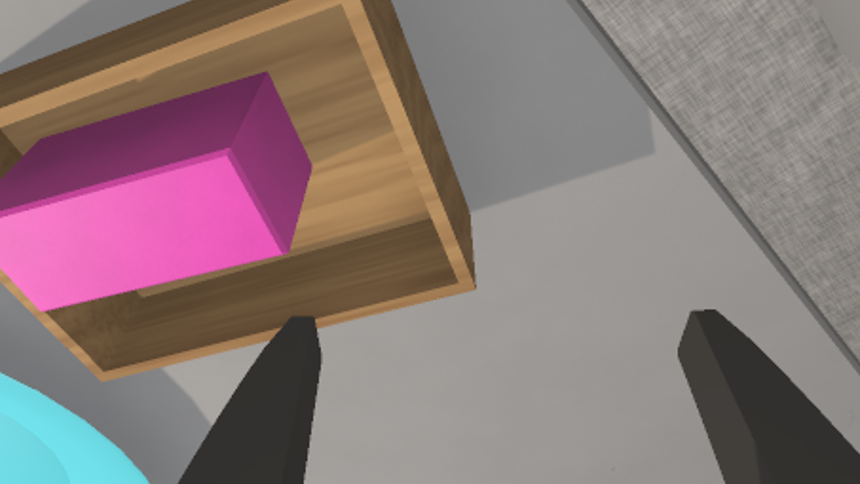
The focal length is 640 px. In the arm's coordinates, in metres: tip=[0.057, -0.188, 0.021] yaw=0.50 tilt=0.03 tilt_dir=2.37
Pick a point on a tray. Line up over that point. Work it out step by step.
Tray: pixel (331, 111)
Going straight down, the gripper lands at: (478, 147)
Gap right in the picture ≈ -0.045 m
Gap up in the picture ≈ 0.016 m
Picture right, in the arm's axes = (cos(yaw), sin(yaw)) = (cos(0.50), sin(0.50)) = (0.878, 0.479)
Picture up, in the arm's axes = (-sin(yaw), cos(yaw)) = (-0.479, 0.878)
Move = gap right · picture right + gap up · picture up = -0.045 · (0.878, 0.479) + 0.016 · (-0.479, 0.878) = (-0.047, -0.008) m
Goal = tip + move = (0.057, -0.188) + (-0.047, -0.008) = (0.010, -0.196) m
Length of the move = √((-0.047)² + (-0.008)²) = 0.048 m
Lined up to begin with (within 0.02 m)? 0.048 ≥ 0.02, so no
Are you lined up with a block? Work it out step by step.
Block: pixel (149, 196)
Going straight down, the gripper lands at: (478, 147)
Gap right in the picture ≈ -0.085 m
Gap up in the picture ≈ 0.017 m, ignoring height (the point only appears below the landing spot because of the viewpoint)
Picture right, in the arm's axes = (cos(yaw), sin(yaw)) = (cos(0.50), sin(0.50)) = (0.878, 0.479)
Picture up, in the arm's axes = (-sin(yaw), cos(yaw)) = (-0.479, 0.878)
Move = gap right · picture right + gap up · picture up = -0.085 · (0.878, 0.479) + 0.017 · (-0.479, 0.878) = (-0.083, -0.026) m
Goal = tip + move = (0.057, -0.188) + (-0.083, -0.026) = (-0.026, -0.214) m
Length of the move = √((-0.083)² + (-0.026)²) = 0.087 m
Lined up (within 0.02 m)? 0.087 ≥ 0.02, so no
